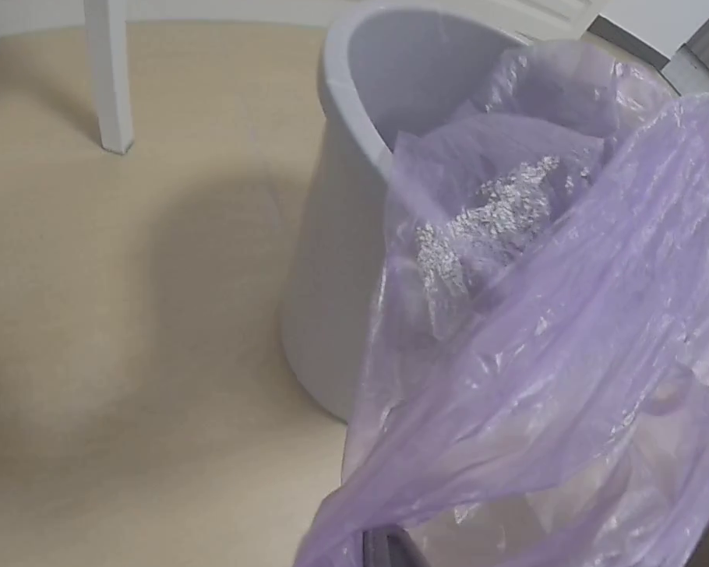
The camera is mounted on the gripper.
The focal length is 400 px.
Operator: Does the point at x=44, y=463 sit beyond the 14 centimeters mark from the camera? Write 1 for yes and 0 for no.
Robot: 1
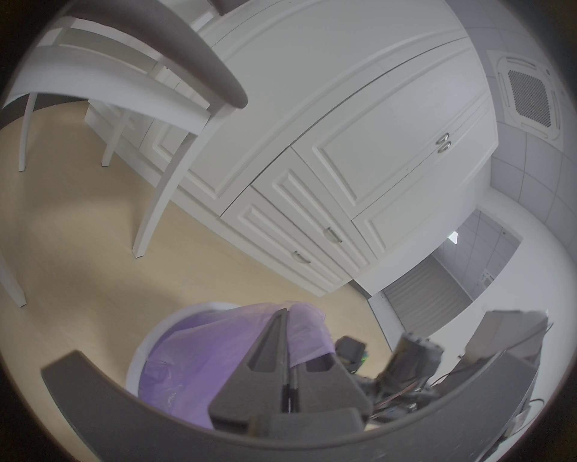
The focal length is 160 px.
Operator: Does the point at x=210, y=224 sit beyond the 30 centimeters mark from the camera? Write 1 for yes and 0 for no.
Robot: 1
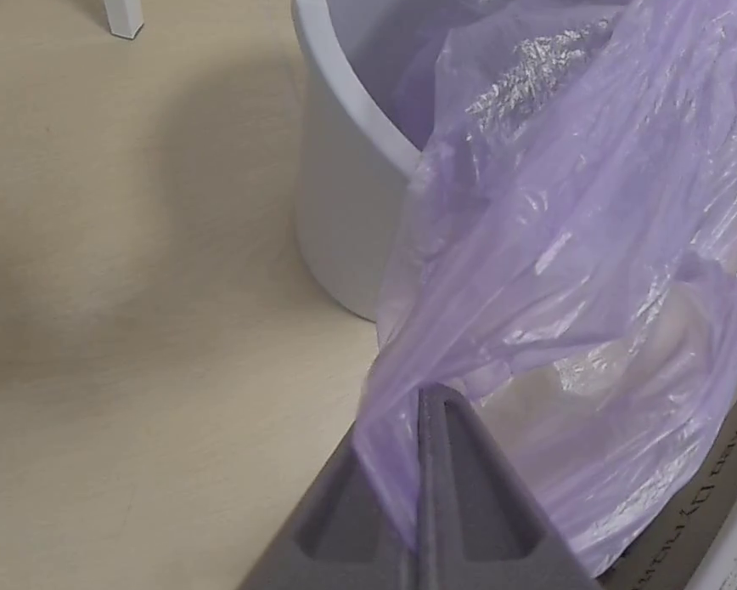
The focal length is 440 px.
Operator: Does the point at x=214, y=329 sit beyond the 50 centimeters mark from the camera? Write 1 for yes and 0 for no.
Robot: 0
